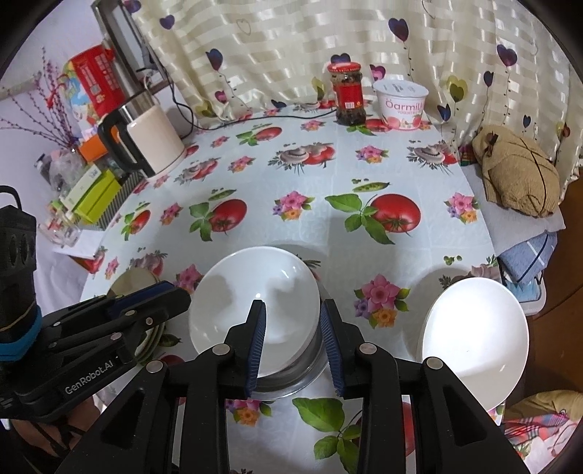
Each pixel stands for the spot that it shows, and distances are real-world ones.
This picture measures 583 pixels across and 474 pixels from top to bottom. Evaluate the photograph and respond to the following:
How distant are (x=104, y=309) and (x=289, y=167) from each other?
0.336m

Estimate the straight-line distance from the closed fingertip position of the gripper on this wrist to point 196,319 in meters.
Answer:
0.093

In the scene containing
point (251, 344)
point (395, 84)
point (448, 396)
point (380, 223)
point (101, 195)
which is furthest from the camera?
point (101, 195)

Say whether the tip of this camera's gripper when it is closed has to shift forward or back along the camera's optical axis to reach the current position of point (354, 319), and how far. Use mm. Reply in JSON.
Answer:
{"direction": "forward", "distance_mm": 78}

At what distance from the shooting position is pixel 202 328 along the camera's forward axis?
16.5 centimetres

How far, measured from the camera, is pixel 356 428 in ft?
0.482

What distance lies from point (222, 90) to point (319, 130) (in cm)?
34.3

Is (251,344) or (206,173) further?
(206,173)

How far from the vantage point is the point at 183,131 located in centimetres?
61.8

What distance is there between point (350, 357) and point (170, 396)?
68 mm

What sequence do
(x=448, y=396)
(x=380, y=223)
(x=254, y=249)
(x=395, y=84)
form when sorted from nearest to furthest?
(x=448, y=396)
(x=254, y=249)
(x=380, y=223)
(x=395, y=84)

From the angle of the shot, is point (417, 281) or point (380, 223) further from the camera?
point (380, 223)

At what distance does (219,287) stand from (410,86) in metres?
0.494

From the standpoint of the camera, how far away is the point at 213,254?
300mm

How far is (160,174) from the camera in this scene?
1.625 feet

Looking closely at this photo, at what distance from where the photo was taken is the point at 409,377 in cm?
6.1

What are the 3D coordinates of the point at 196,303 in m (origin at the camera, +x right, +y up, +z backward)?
(-0.082, -0.048, -0.179)

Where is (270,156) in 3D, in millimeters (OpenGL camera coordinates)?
(-38, 173, -401)

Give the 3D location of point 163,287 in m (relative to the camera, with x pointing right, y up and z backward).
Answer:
(-0.102, -0.032, -0.157)

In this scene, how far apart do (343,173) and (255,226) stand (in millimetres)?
158

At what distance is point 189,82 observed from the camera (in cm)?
43.0

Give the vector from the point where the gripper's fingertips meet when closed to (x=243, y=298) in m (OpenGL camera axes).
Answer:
(-0.041, -0.007, -0.058)

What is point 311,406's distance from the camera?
170 mm

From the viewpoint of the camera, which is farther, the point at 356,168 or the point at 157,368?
the point at 356,168

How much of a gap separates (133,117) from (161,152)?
0.129 meters

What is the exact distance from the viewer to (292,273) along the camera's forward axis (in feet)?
0.585

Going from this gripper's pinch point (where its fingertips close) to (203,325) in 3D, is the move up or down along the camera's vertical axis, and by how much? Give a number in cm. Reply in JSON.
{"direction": "down", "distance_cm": 2.7}
